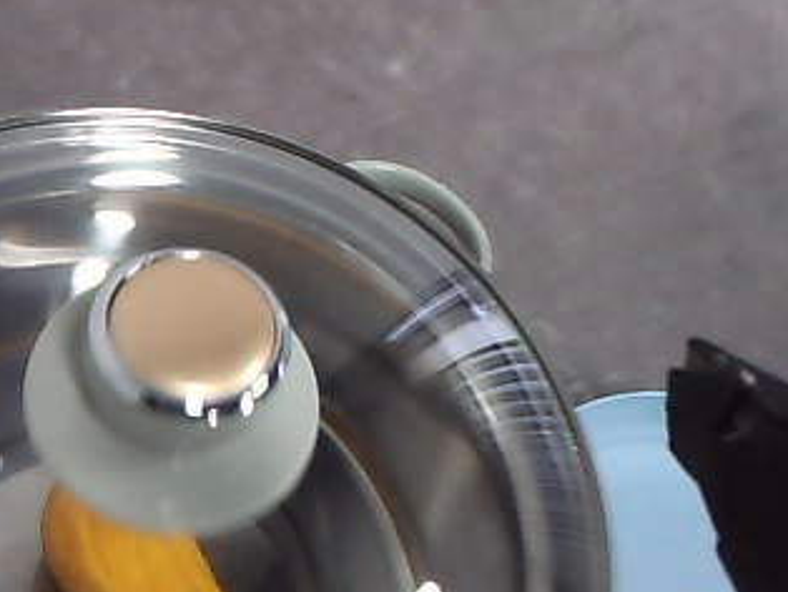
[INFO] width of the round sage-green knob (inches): 2.5
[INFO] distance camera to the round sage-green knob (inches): 9.7
